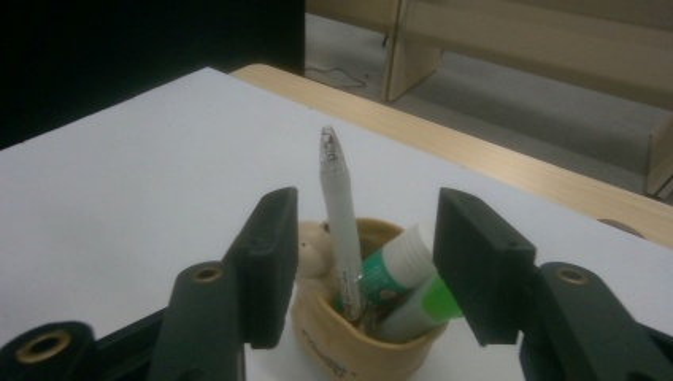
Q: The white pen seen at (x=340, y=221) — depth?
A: Approximately 13.7 cm.
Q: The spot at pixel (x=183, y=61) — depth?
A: Approximately 82.0 cm.
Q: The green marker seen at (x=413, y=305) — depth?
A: Approximately 15.0 cm.
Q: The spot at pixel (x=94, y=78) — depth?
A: Approximately 65.7 cm.
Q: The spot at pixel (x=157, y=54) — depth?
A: Approximately 75.5 cm.
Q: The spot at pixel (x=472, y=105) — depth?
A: Approximately 180.9 cm.
